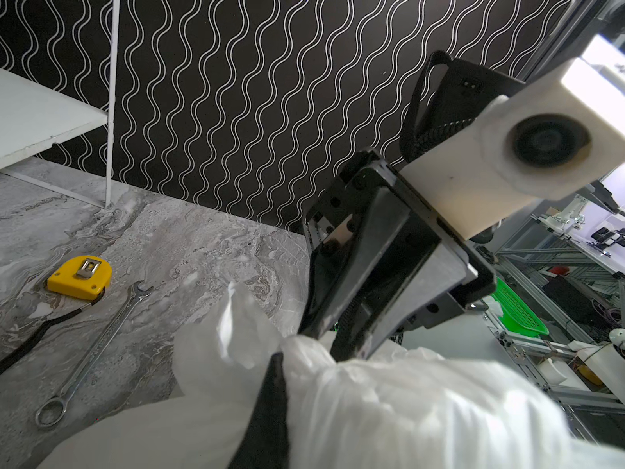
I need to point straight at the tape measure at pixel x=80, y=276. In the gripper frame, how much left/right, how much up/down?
26.9 cm left, 12.5 cm down

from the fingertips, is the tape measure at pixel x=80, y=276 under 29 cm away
Nope

